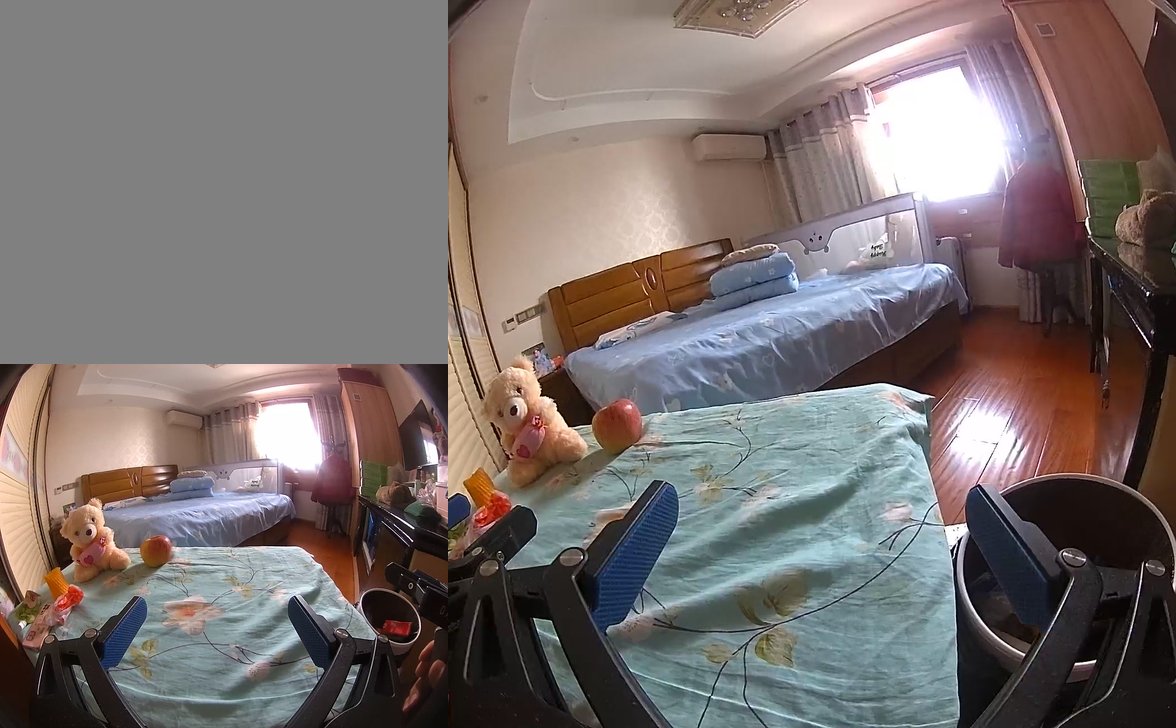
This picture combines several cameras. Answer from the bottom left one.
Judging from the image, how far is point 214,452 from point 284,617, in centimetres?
Roughly 358.2 centimetres.
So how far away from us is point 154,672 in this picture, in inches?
6.8 inches.
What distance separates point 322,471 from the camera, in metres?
It's 1.853 metres away.
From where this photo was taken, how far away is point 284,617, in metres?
The depth is 0.260 metres.
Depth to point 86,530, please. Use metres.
Around 0.351 metres.
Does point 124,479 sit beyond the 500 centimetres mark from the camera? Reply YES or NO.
NO.
